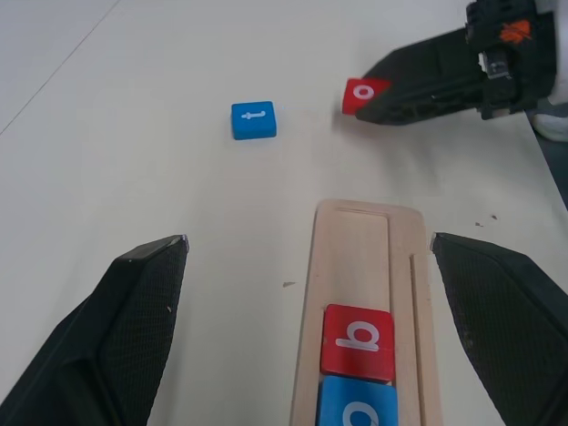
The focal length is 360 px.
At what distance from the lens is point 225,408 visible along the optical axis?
0.446ft

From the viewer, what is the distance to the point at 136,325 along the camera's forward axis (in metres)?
0.07

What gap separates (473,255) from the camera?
0.274 ft

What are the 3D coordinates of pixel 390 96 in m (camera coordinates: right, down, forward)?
(0.063, -0.069, 0.213)

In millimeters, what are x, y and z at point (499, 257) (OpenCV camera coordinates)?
(46, 10, 76)

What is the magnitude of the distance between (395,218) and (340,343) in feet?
0.25

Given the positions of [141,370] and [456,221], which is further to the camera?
[456,221]

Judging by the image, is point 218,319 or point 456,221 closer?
point 218,319

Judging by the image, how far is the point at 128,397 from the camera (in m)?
0.07

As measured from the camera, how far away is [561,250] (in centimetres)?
18.2

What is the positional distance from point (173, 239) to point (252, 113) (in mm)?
161

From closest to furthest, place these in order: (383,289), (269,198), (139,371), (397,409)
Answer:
(139,371)
(397,409)
(383,289)
(269,198)

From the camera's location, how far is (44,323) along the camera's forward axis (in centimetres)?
16.3

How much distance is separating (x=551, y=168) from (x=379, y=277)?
0.17 metres

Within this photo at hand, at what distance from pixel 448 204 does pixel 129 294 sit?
179 mm

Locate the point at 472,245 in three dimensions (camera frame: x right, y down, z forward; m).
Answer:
(0.046, 0.008, 0.087)

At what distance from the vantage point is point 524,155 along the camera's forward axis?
0.22 meters

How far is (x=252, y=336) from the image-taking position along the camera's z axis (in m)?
0.15

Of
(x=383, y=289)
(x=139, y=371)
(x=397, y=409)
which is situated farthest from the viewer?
(x=383, y=289)

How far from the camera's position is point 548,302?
0.208 ft

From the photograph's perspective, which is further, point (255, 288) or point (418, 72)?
point (418, 72)

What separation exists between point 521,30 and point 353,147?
10.0 cm

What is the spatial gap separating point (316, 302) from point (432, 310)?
0.172 feet
